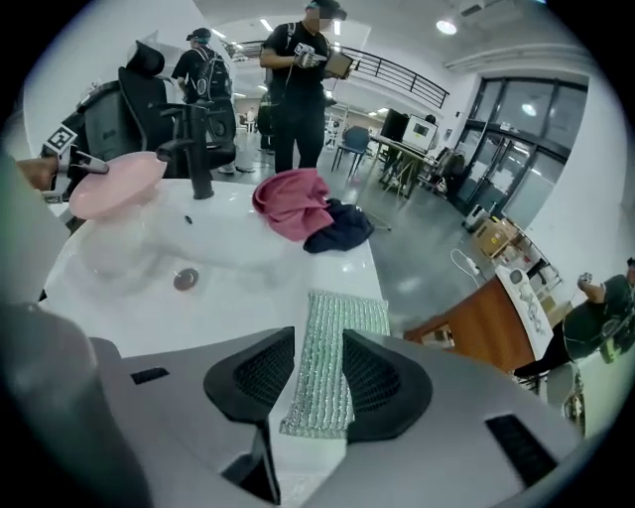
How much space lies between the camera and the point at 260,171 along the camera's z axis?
1.692 metres

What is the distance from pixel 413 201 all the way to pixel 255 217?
2.731m

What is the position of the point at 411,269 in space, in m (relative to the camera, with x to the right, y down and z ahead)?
(0.700, 0.110, 1.046)

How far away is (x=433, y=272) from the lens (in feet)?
3.578

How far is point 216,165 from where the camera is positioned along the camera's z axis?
2.048ft

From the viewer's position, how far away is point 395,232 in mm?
1350

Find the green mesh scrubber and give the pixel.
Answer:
(341,318)

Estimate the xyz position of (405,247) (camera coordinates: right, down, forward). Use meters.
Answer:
(0.753, -0.067, 1.221)

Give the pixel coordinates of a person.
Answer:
(297, 79)

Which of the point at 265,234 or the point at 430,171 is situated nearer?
the point at 265,234

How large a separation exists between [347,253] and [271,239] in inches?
5.08

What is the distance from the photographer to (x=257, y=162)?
190.9 cm

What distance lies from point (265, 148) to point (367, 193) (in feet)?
7.232

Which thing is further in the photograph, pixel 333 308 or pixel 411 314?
pixel 411 314

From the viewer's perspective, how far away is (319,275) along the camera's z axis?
0.686 feet

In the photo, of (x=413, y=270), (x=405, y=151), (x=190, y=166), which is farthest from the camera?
(x=413, y=270)

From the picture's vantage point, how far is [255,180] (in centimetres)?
148.7

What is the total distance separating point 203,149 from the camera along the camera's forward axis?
198mm

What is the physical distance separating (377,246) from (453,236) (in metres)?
1.686
